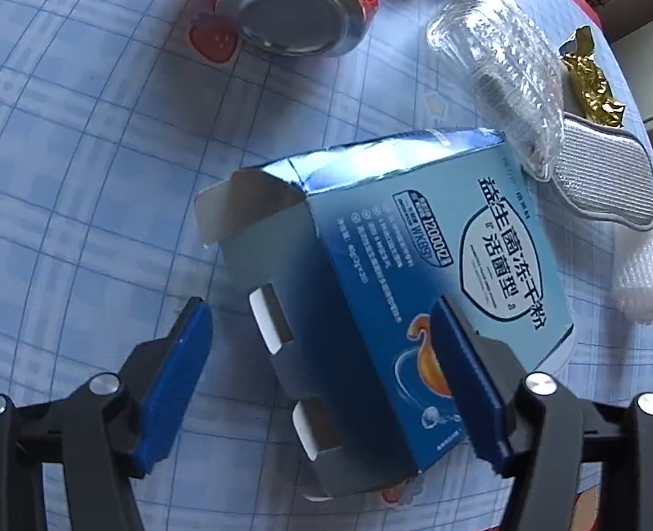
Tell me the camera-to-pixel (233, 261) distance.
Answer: 144 mm
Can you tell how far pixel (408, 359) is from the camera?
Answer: 143 mm
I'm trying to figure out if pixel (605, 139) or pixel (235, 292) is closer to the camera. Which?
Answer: pixel (235, 292)
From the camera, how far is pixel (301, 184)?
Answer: 138 mm
